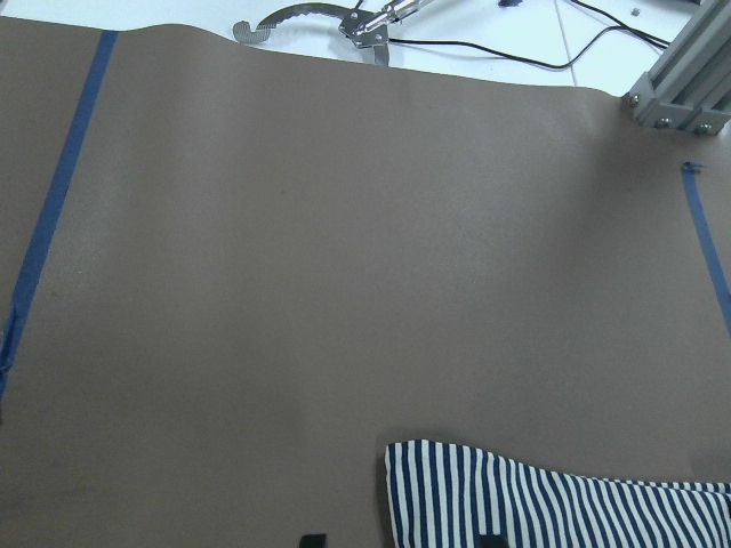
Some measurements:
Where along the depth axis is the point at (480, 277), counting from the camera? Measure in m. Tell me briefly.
It's about 0.311 m away.
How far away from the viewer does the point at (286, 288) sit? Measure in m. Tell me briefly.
About 0.288 m from the camera.
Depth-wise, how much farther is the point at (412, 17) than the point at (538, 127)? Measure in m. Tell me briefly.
Looks like 0.193 m.
